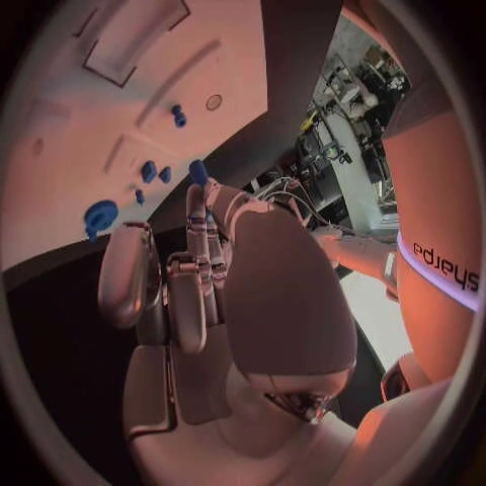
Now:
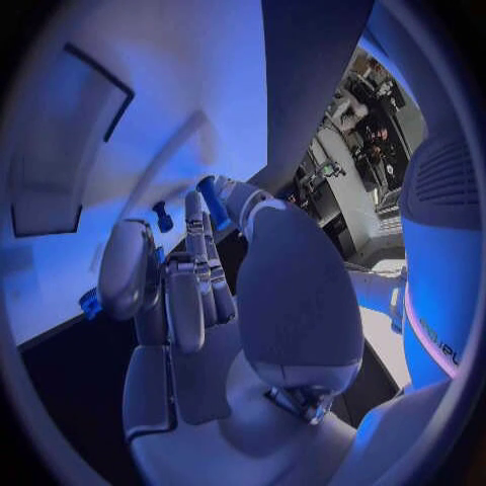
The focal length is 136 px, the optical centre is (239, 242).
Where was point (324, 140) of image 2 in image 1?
[331, 124]
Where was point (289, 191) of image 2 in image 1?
[291, 158]
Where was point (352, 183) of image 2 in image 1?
[357, 172]
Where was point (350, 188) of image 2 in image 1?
[354, 176]
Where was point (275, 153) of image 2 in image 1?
[276, 102]
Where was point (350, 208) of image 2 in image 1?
[353, 196]
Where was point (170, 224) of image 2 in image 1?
[185, 123]
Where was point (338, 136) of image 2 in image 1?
[346, 122]
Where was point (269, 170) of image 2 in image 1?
[271, 121]
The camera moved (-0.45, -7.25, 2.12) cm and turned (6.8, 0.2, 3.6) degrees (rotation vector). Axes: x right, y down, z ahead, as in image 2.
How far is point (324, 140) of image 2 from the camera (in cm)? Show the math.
Match in image 1: (331, 124)
Lens distortion: too large to triangulate
Estimated depth ~ 190.0 cm
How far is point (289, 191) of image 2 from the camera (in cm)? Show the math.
Match in image 1: (291, 158)
Lens distortion: too large to triangulate
Estimated depth ~ 56.2 cm
